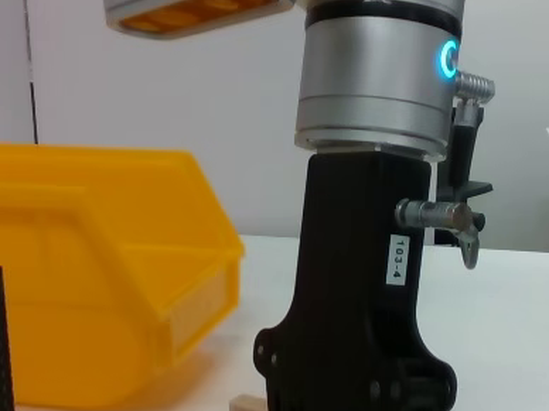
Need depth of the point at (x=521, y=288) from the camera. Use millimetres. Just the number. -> 657
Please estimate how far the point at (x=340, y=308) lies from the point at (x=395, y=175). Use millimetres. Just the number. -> 49
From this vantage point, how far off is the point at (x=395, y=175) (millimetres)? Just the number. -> 288
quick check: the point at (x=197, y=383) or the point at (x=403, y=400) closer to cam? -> point at (x=403, y=400)
